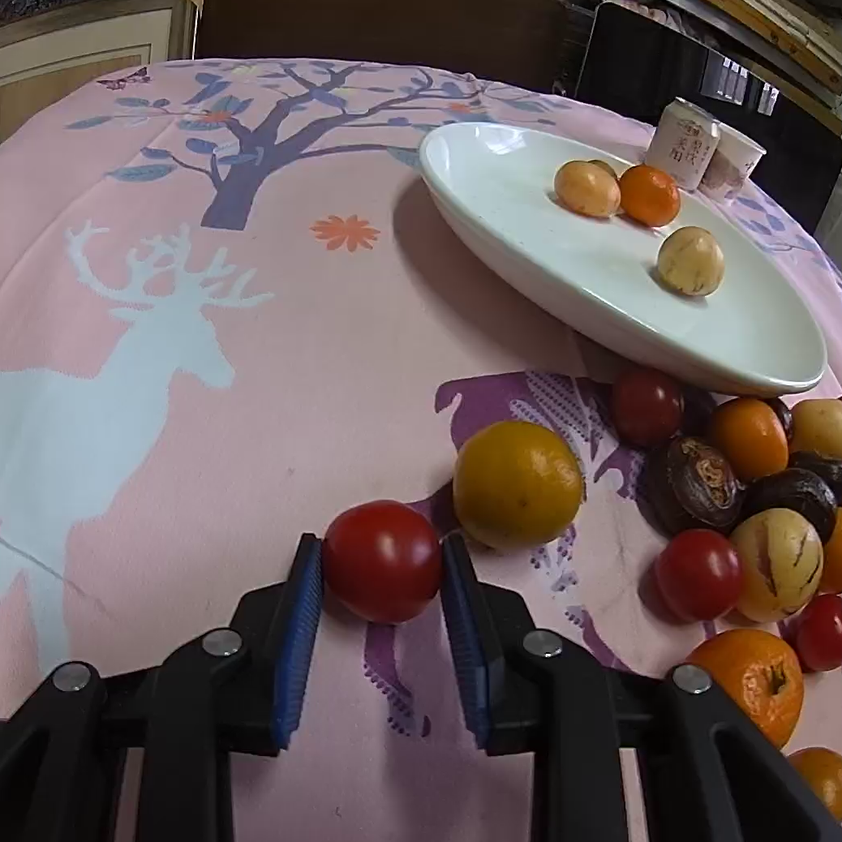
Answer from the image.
Can the hand, opened 6.4 cm, get around the red tomato?
Yes
What is the distance between the camera and the red tomato in centimeters?
11.0 cm
How much distance lies between the yellow-orange citrus located at (517, 483) and the paper cup located at (738, 163), point to point in centimeters?
51.5 cm
Of the paper cup and the bench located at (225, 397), which one is farther from the camera?
The paper cup
